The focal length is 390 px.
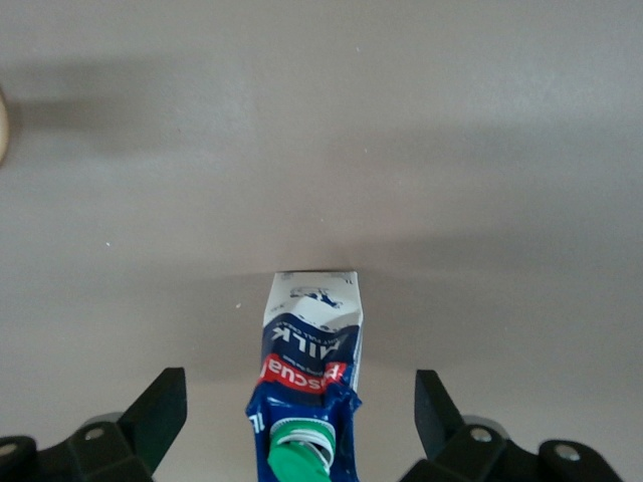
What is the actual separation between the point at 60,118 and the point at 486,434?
14.90 inches

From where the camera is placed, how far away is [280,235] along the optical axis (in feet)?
1.152

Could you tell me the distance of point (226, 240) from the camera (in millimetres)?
353

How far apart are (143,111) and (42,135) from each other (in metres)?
0.090

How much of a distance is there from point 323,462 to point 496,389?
11.56 inches

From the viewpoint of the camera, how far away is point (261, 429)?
0.179 m

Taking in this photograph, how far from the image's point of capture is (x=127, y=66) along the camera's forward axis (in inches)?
12.29

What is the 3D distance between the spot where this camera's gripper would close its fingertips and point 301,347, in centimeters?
6.3

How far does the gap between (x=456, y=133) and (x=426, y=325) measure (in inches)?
7.07

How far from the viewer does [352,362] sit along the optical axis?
0.214m

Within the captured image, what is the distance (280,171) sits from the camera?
0.335 m

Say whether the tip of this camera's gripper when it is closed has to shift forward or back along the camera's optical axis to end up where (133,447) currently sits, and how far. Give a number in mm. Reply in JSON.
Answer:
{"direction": "back", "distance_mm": 52}

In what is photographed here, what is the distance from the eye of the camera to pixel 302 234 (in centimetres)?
35.1

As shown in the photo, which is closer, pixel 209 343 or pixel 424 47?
pixel 424 47

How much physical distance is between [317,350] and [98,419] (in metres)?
0.319

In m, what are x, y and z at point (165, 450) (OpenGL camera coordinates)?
(-0.053, -0.069, -0.129)

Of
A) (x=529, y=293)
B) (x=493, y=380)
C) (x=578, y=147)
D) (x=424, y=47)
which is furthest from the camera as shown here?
(x=493, y=380)

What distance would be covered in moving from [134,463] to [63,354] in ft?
1.241

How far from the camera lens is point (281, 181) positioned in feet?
1.107

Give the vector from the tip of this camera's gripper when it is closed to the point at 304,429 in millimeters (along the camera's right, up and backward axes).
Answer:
(1, -21, -10)

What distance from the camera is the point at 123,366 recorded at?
0.391 meters

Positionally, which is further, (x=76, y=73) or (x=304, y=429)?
(x=76, y=73)

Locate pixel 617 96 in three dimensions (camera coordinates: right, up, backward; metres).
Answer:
(0.239, 0.121, -0.316)

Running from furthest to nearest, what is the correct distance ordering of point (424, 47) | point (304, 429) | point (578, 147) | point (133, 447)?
point (578, 147)
point (424, 47)
point (304, 429)
point (133, 447)

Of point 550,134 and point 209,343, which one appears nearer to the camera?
point 550,134

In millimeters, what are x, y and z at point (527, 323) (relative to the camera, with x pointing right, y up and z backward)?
(196, -76, -374)

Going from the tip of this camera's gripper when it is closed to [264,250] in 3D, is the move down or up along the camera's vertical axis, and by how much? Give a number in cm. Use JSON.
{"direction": "up", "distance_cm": 5.8}
